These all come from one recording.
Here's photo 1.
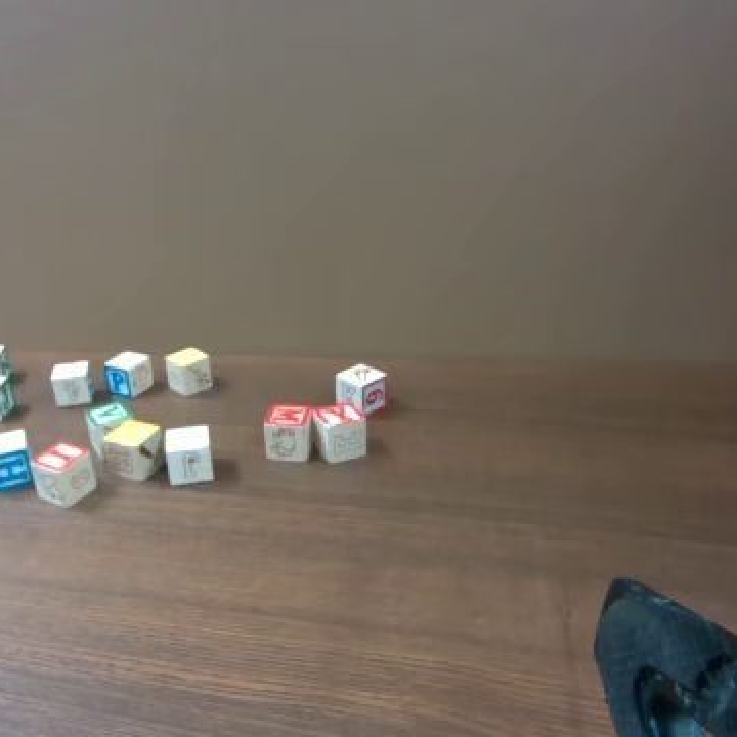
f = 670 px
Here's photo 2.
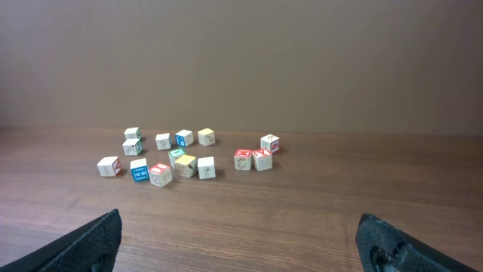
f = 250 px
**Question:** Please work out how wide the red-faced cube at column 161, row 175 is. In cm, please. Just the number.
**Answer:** 4.0

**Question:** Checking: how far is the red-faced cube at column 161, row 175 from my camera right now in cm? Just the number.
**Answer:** 43.8

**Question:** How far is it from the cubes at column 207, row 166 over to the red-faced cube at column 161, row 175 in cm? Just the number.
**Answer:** 8.3

